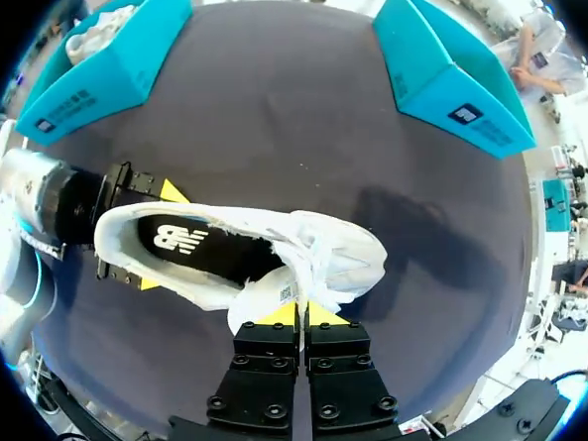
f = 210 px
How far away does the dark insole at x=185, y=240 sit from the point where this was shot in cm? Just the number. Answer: 19.2
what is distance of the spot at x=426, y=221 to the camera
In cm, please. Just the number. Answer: 27.5
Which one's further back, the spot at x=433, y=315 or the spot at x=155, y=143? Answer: spot at x=433, y=315
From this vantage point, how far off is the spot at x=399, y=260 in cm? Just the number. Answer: 26.4
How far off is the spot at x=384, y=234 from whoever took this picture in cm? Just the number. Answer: 26.3
